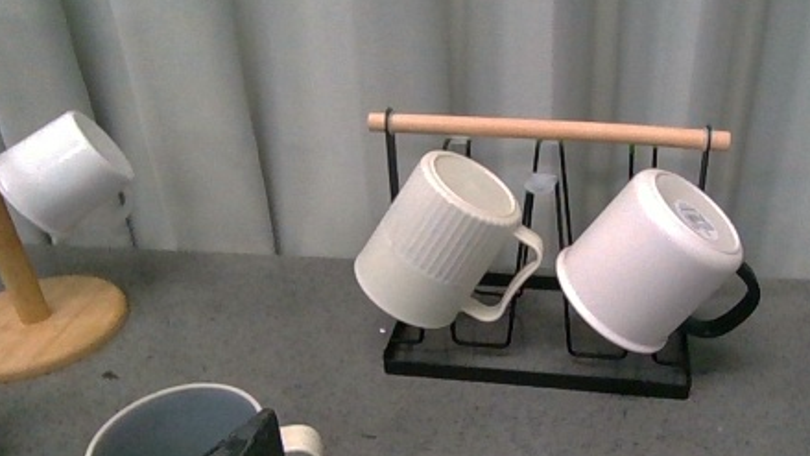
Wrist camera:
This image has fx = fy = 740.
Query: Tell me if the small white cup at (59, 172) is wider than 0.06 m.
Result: yes
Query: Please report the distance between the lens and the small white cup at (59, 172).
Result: It's 0.518 m away.
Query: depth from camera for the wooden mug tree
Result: I'd say 0.586 m.
